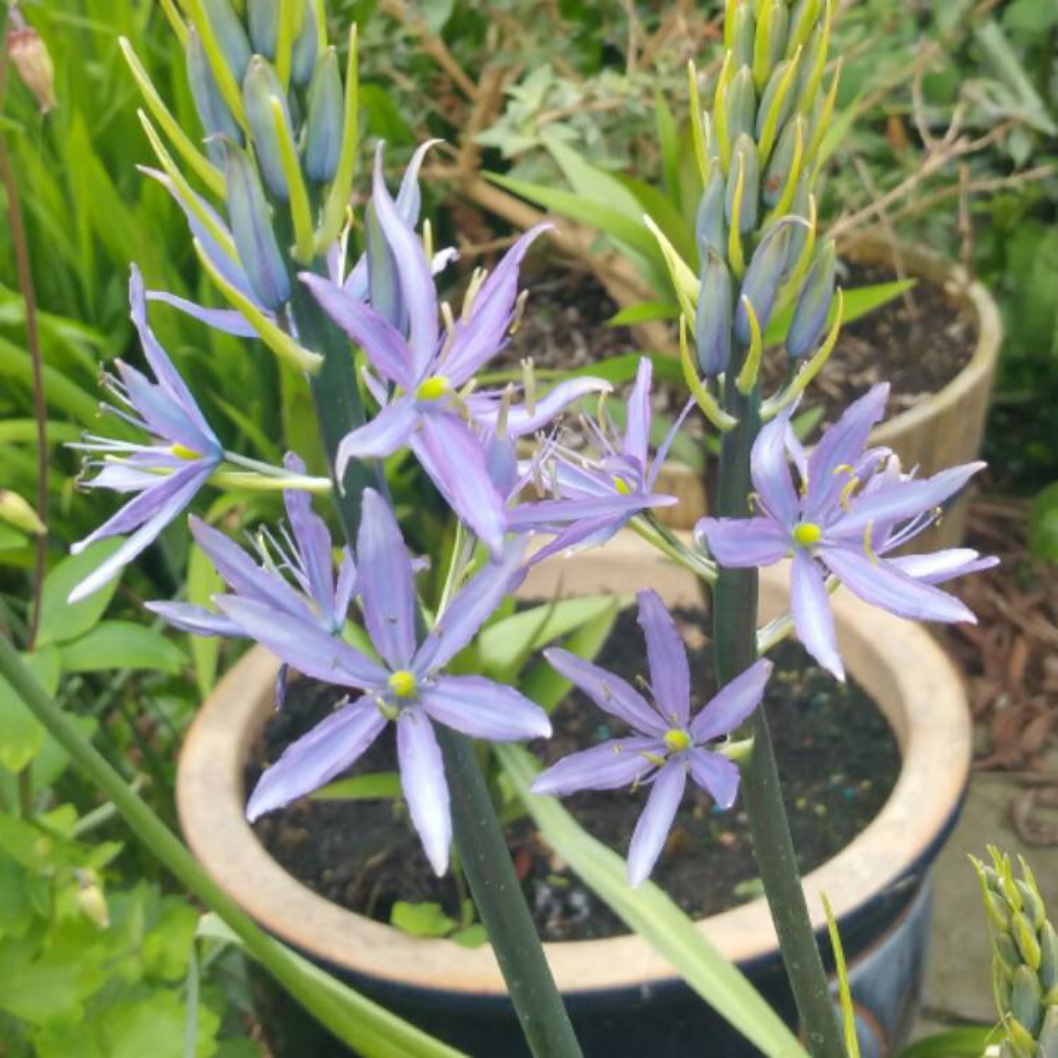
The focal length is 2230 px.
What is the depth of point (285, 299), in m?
0.433
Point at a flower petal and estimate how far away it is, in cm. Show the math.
Position in the image: (408, 274)
Endpoints: (380, 144), (428, 367)
Apparent size = √((428 - 380)² + (367 - 144)²) = 228 px
True size ≈ 4.4 cm
Depth = focal length · true size / apparent size = 2230 · 4.4 / 228 = 43.0 cm
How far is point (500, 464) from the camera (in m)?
0.448
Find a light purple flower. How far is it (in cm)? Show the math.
Position in the image: (436, 370)
Endpoints: (377, 155), (493, 553)
Apparent size = √((493 - 377)² + (553 - 155)²) = 415 px
True size ≈ 8.0 cm
Depth = focal length · true size / apparent size = 2230 · 8.0 / 415 = 43.0 cm
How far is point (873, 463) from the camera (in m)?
0.488
